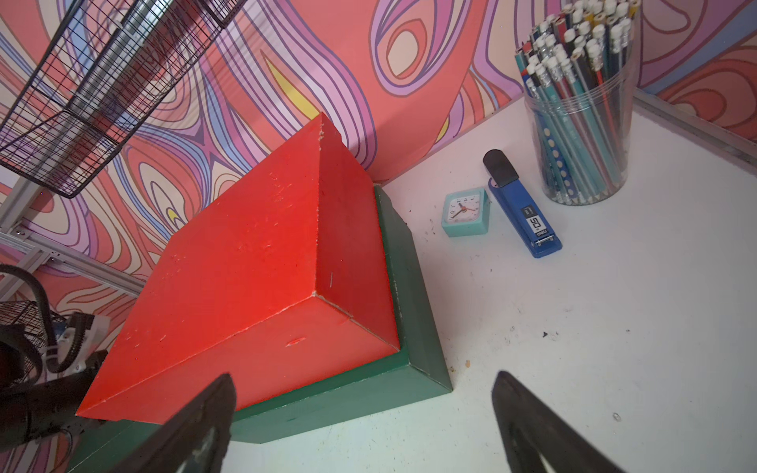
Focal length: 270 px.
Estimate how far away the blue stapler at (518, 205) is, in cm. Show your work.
Real span ≈ 15.3 cm
Opposite edges: (485, 153), (549, 254)
Span in the image = √((549 − 485)² + (254 − 153)²) = 120 px
Distance from the camera = focal length × real span / span in the image = 270 × 15.3 / 120 = 34.4 cm
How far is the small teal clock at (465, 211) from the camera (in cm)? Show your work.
Real span ≈ 6.8 cm
Opposite edges: (463, 191), (468, 235)
Span in the image = √((468 − 463)² + (235 − 191)²) = 44 px
Distance from the camera = focal length × real span / span in the image = 270 × 6.8 / 44 = 41.7 cm
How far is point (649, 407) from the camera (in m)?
0.221
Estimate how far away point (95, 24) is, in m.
0.418
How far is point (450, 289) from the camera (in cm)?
37.7
